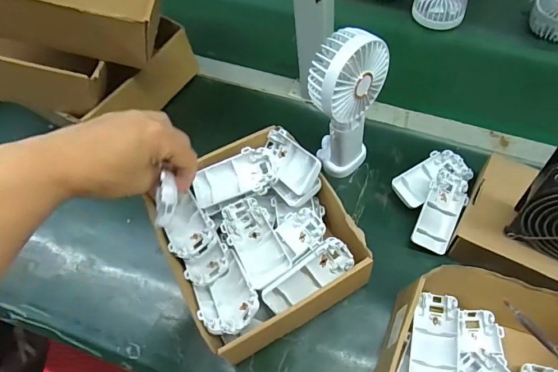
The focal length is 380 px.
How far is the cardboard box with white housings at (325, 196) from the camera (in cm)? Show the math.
Endpoints: (201, 156), (306, 323)
Actual size ≈ 22.1 cm
Apparent size = sqrt((306 - 201)^2 + (323 - 156)^2) = 197 px
Depth = focal length * actual size / apparent size = 380 * 22.1 / 197 = 42.6 cm
